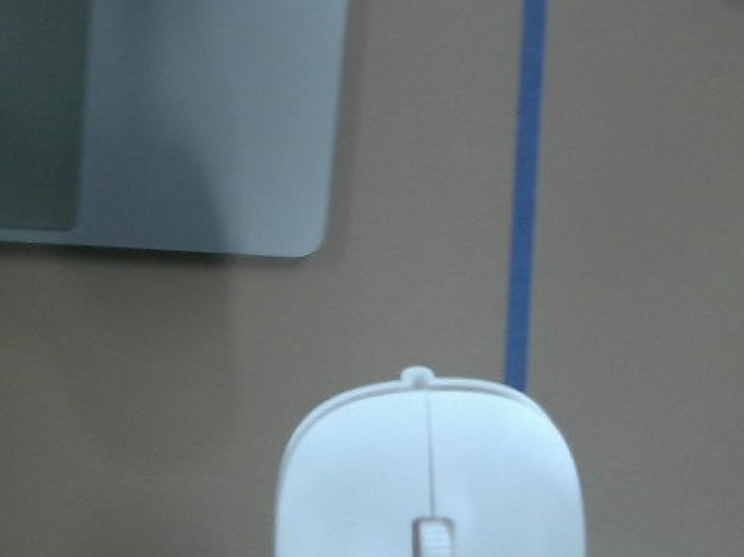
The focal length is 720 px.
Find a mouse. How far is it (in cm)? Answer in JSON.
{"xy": [430, 506], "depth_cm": 12.9}
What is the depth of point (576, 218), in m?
0.299
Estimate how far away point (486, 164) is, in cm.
28.6
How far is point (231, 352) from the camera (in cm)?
27.2
